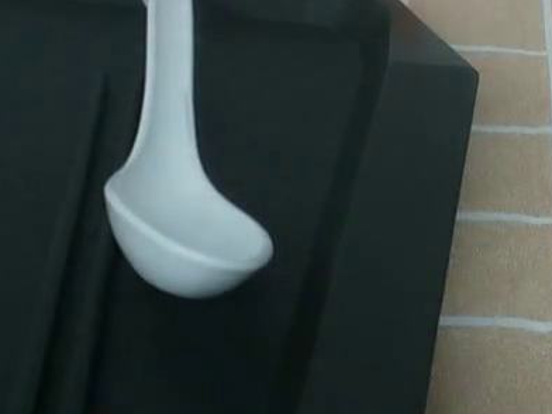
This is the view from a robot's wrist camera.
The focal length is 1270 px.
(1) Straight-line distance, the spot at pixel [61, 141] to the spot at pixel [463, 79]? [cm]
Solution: ~11.2 centimetres
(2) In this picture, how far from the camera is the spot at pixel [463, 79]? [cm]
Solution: ~33.7 centimetres
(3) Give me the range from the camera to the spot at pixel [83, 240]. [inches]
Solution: ~12.8 inches
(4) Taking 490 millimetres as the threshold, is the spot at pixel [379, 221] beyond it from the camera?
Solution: no
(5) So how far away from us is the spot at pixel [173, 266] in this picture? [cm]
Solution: ~28.8 centimetres
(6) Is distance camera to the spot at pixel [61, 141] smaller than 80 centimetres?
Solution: yes
